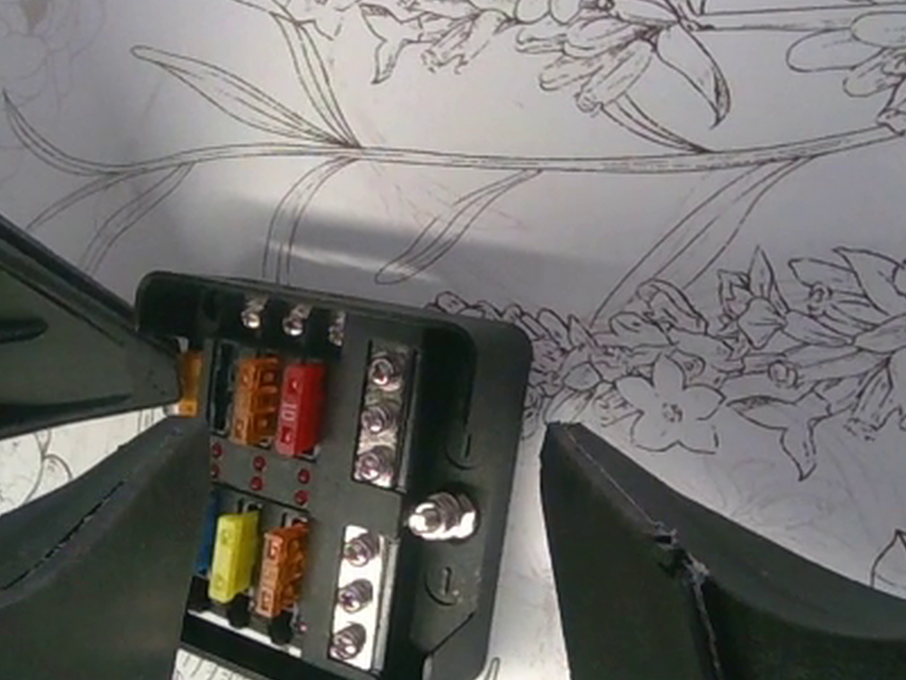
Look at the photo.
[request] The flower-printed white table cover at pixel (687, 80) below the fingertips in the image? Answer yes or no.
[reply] no
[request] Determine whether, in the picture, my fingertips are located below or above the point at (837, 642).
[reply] above
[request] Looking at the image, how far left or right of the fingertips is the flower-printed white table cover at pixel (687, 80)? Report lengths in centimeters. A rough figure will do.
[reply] right 7
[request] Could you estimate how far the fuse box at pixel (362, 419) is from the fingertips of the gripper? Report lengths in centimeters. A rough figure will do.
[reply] 3
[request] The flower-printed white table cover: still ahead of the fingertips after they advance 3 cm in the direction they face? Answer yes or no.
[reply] yes
